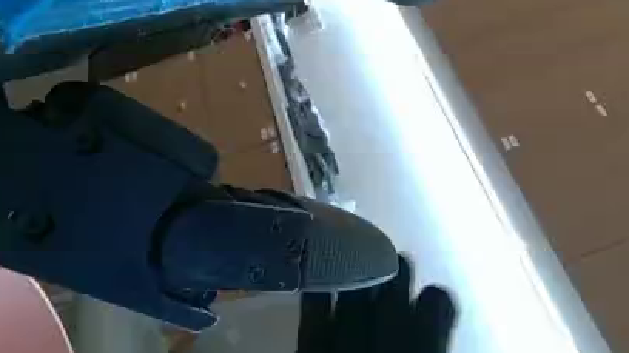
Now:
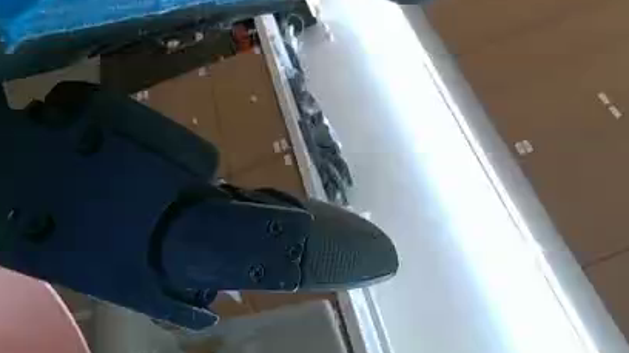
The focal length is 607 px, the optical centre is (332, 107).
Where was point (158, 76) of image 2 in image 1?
[144, 61]
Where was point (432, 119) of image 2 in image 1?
[420, 111]
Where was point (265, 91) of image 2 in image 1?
[255, 78]
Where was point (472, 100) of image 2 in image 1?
[461, 94]
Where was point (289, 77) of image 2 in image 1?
[278, 64]
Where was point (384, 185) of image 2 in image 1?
[370, 176]
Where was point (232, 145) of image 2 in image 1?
[219, 131]
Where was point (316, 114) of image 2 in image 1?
[305, 102]
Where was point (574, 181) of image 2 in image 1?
[558, 177]
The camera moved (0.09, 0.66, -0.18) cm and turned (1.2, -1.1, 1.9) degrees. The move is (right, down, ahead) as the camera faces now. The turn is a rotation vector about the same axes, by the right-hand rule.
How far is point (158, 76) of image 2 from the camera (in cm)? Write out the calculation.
Match in image 1: (144, 61)
Lens distortion: small
With the camera's turn undone = (144, 61) rotated by (-1.2, 1.1, -1.9) degrees = (156, 80)
Disparity in y = 80 - 76 = 4 px, too small to triangulate
Depth by eye ≈ 285.5 cm
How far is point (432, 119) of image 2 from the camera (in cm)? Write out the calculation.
Match in image 1: (420, 111)
Lens distortion: small
With the camera's turn undone = (420, 111) rotated by (-1.2, 1.1, -1.9) degrees = (432, 121)
Disparity in y = 121 - 119 = 2 px, too small to triangulate
Depth by eye ≈ 261.5 cm
